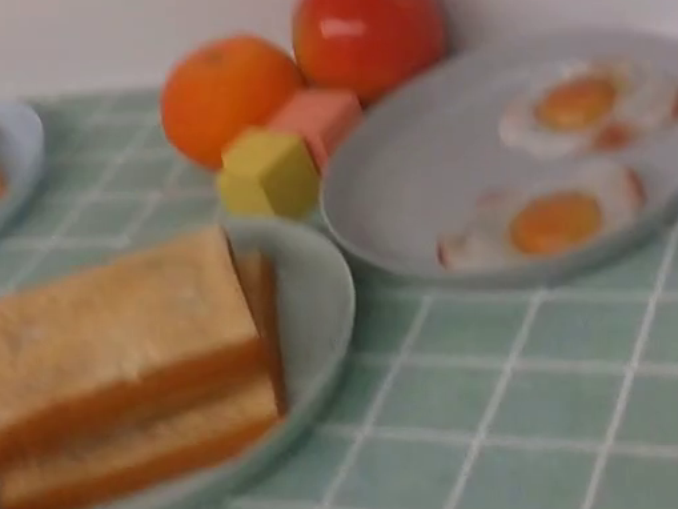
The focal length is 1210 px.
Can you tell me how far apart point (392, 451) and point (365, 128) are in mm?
208

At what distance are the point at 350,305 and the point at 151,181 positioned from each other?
0.718 feet

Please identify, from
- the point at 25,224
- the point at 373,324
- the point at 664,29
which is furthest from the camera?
the point at 25,224

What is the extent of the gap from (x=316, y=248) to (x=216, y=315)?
0.269ft

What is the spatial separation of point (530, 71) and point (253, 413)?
256 millimetres

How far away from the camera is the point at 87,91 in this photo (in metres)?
0.80

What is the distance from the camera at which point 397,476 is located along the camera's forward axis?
1.429 ft

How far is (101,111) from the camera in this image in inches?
30.21

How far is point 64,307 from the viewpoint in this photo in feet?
1.67

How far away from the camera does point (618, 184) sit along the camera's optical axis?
51.9 centimetres

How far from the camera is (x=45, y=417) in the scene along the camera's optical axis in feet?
1.49

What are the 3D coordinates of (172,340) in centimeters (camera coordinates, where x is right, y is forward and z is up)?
(-6.3, 46.4, -3.3)

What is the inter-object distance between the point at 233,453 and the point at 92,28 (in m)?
0.38

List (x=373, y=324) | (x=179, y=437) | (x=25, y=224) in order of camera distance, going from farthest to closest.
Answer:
(x=25, y=224) → (x=373, y=324) → (x=179, y=437)

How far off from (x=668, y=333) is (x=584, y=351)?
0.03 meters

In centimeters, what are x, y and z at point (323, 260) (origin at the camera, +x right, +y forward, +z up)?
(-0.7, 53.1, -0.3)

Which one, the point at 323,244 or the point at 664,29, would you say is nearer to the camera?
the point at 323,244

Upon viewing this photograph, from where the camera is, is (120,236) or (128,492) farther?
(120,236)

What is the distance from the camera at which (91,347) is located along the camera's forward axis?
1.564 feet

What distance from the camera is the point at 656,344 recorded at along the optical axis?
17.54 inches

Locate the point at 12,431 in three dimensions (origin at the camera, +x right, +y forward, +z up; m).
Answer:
(-0.121, 0.454, -0.066)

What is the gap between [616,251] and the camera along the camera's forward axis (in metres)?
0.49
